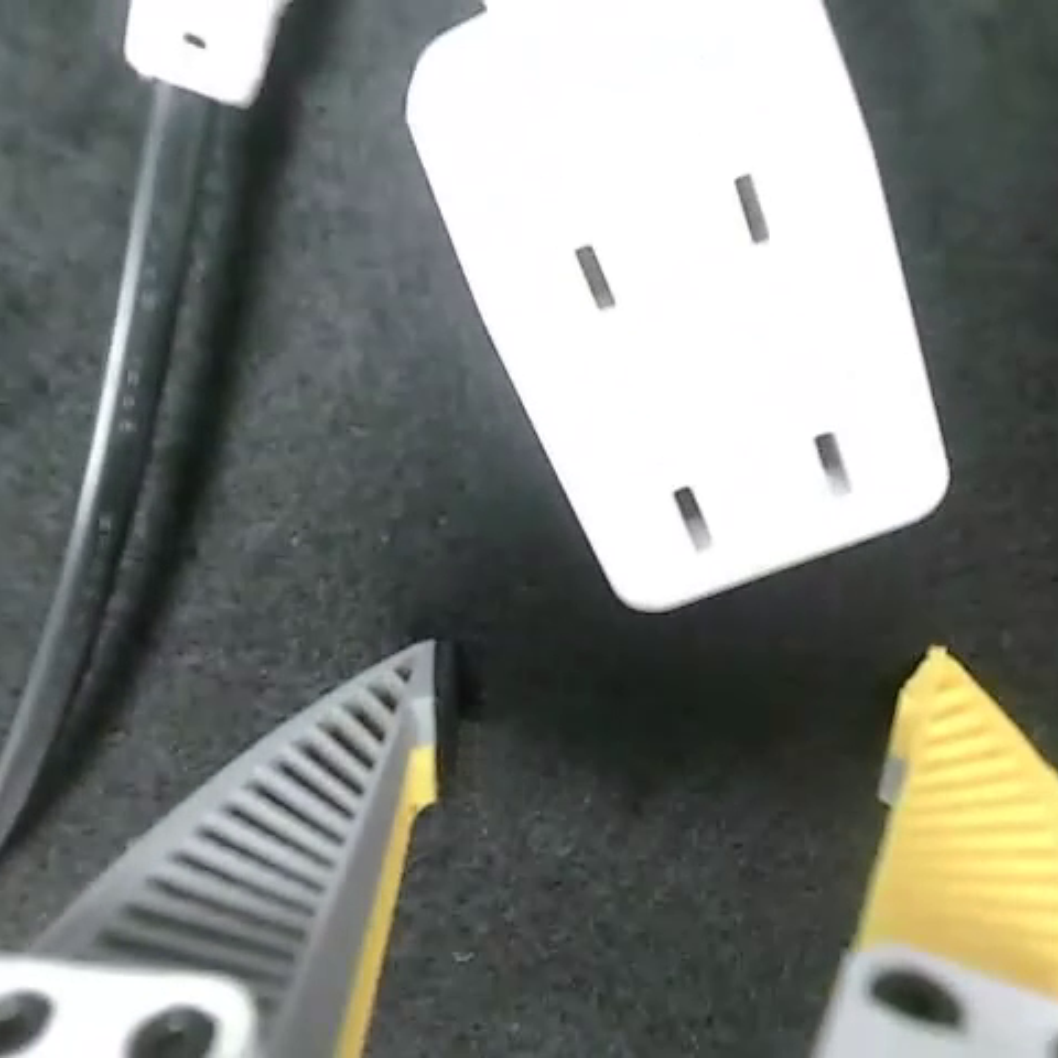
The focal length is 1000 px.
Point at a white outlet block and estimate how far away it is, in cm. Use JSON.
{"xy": [699, 309], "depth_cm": 7.5}
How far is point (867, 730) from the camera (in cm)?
11.9
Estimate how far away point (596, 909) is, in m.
0.133
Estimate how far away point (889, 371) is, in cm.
7.8
